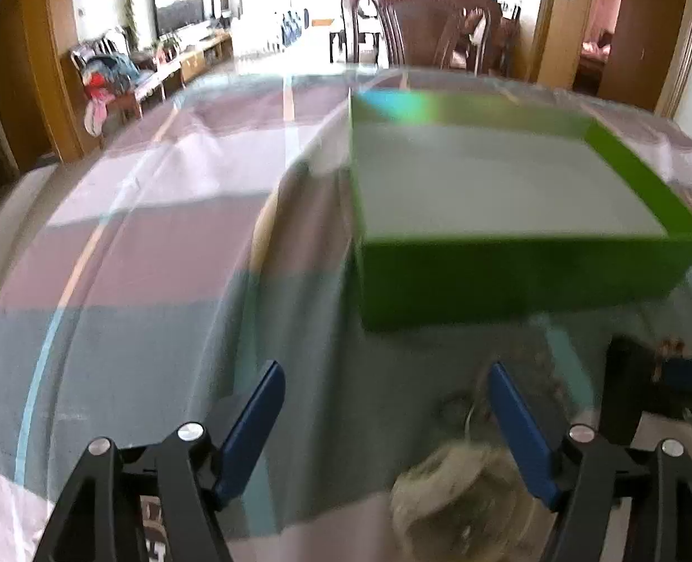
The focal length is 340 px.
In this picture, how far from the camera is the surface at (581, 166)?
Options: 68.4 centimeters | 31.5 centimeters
31.5 centimeters
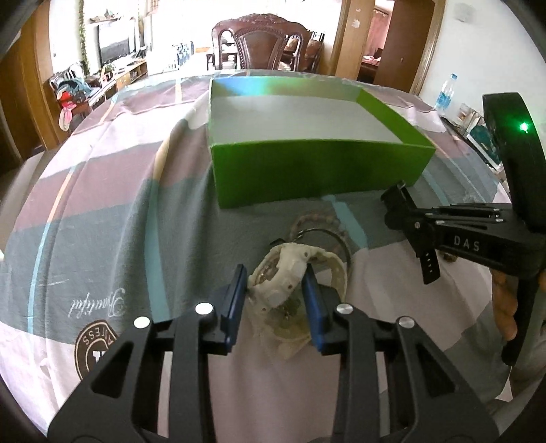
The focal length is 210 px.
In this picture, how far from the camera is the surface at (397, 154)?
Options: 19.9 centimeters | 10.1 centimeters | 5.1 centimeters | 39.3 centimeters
19.9 centimeters
